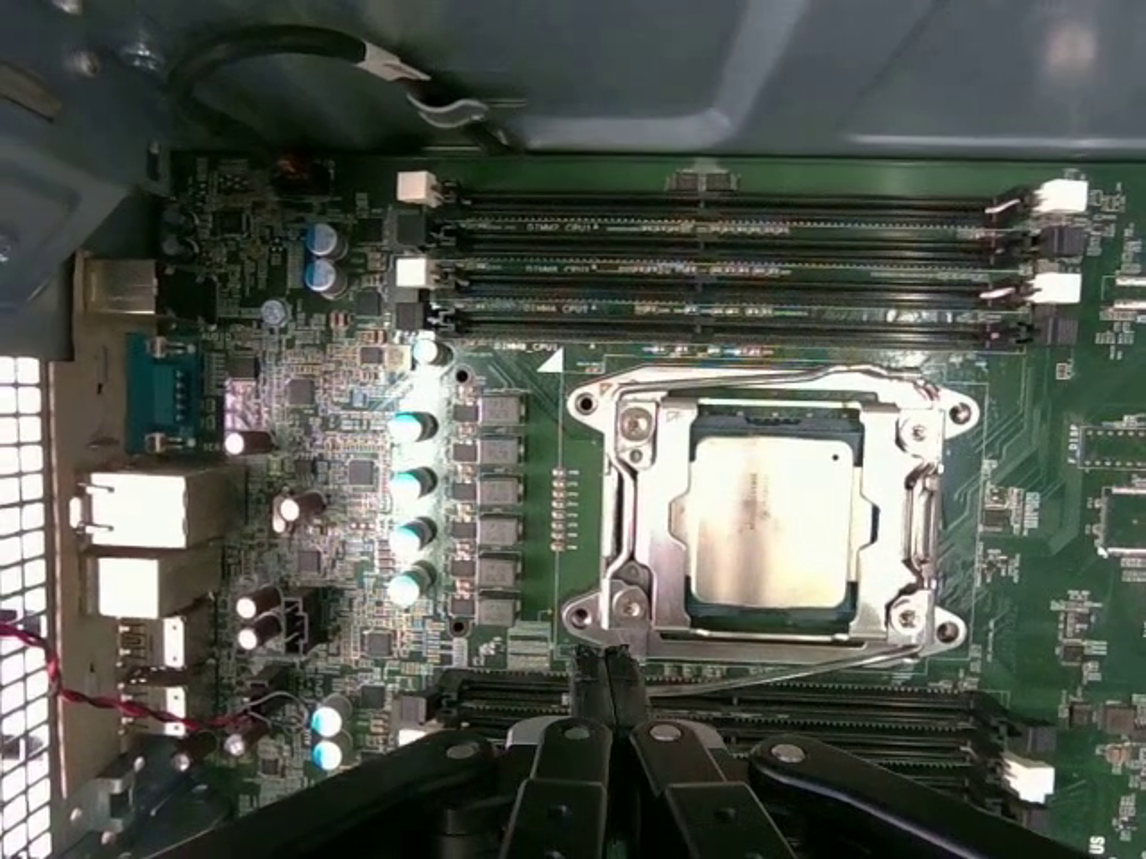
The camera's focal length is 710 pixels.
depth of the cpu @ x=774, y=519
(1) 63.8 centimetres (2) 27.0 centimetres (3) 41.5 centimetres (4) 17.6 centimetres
4
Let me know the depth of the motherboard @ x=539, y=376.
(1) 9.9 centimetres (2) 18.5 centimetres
2
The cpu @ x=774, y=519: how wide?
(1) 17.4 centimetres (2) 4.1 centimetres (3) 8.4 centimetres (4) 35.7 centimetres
2
